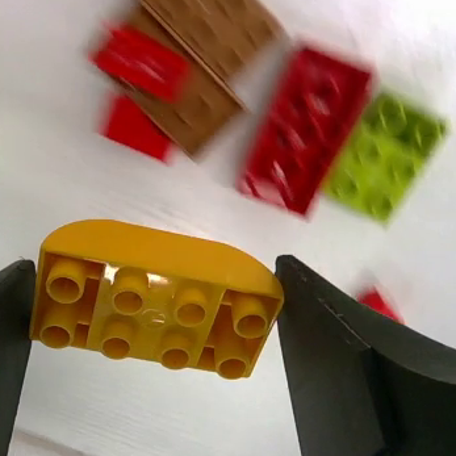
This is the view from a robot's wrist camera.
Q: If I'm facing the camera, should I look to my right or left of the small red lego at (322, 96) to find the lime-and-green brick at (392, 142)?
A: left
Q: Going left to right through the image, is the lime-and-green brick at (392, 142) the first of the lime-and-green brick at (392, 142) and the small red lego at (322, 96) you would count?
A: no
